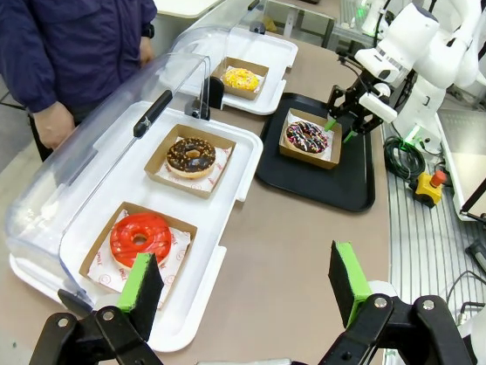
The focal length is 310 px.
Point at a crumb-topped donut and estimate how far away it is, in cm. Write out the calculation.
Position in the image: (303, 135)
Edges: (285, 130), (327, 143)
Apparent size = sqrt((327 - 285)^2 + (143 - 130)^2) = 44 px
True size: about 9.7 cm
Distance from the camera = focal length * true size / apparent size = 310 * 9.7 / 44 = 68.3 cm
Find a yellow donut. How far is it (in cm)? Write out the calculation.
Position in the image: (241, 79)
Edges: (223, 75), (258, 81)
Apparent size = sqrt((258 - 223)^2 + (81 - 75)^2) = 36 px
True size: about 9.1 cm
Distance from the camera = focal length * true size / apparent size = 310 * 9.1 / 36 = 78.4 cm
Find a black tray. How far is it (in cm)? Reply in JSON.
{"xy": [344, 186], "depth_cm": 62.9}
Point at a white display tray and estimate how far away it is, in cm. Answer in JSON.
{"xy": [126, 183], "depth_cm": 54.5}
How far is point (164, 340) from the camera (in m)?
0.361
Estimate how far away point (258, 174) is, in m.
0.615
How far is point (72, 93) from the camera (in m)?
0.626
